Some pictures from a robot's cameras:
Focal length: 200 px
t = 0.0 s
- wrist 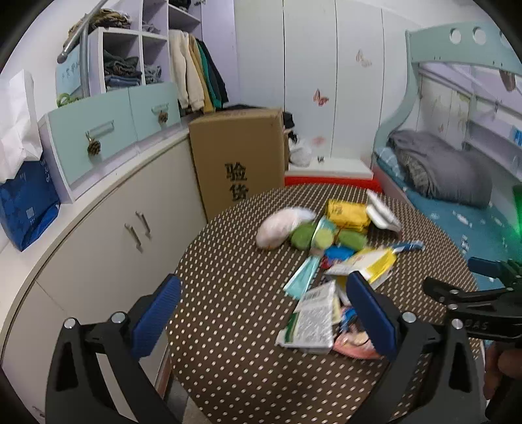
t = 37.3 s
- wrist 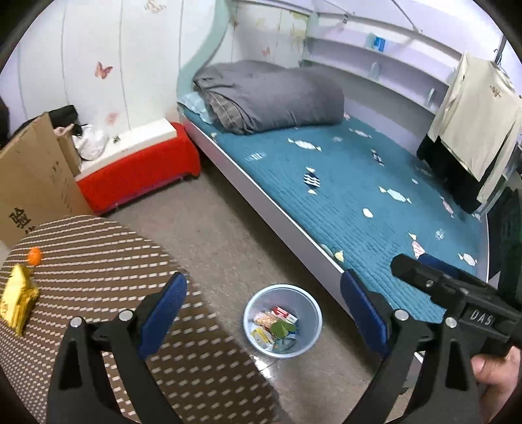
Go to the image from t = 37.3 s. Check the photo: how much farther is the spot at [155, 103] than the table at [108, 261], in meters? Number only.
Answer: 0.874
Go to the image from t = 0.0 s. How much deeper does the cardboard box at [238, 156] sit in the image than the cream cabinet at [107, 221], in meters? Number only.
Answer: 0.460
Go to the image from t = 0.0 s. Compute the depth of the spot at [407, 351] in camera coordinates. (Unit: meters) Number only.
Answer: 0.044
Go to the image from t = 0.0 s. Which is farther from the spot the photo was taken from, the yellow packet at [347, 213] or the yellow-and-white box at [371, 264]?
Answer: yellow packet
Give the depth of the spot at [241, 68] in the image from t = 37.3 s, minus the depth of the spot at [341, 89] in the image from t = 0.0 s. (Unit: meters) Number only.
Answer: -0.189
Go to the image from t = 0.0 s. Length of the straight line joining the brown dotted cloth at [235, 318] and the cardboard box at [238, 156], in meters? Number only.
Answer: 0.800
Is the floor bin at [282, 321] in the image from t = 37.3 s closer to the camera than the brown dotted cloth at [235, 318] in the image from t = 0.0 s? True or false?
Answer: False
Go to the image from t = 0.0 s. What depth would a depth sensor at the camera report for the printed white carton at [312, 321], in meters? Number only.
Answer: 0.183
